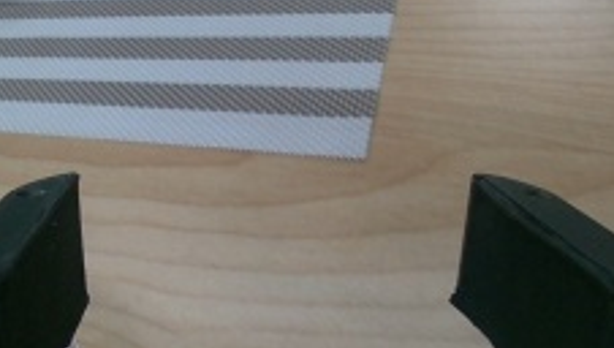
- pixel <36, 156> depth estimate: 0.198 m.
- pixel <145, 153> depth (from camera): 0.190 m.
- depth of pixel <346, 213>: 0.166 m.
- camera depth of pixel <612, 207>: 0.155 m.
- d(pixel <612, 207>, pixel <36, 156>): 0.175 m.
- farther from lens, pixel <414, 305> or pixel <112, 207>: Pixel <112, 207>.
